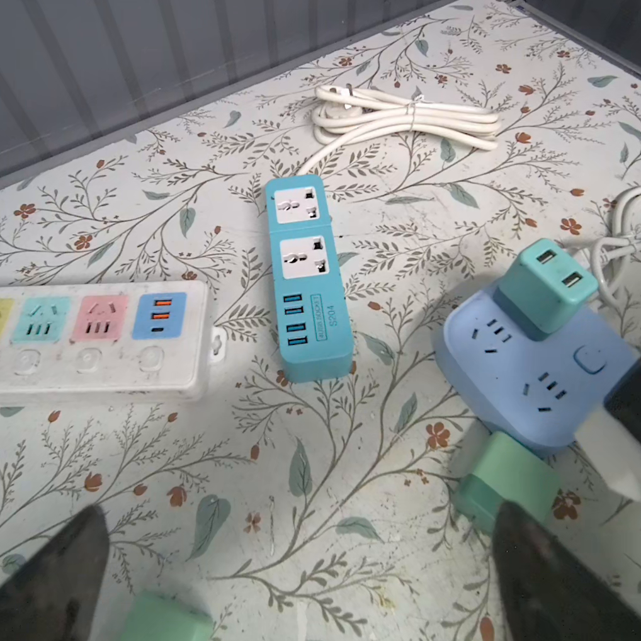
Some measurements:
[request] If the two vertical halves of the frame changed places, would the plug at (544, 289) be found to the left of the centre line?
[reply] yes
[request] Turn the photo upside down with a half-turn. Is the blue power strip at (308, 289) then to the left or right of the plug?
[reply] right
